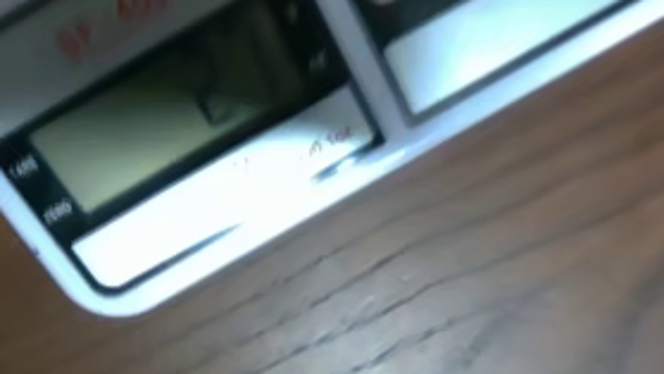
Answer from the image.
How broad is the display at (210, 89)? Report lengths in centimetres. 2.0 cm
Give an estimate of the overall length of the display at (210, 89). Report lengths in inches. 2.0 in
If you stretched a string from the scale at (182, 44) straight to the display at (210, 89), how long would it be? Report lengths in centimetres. 1.0 cm
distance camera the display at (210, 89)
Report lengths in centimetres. 14.8 cm
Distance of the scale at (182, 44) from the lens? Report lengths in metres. 0.143 m
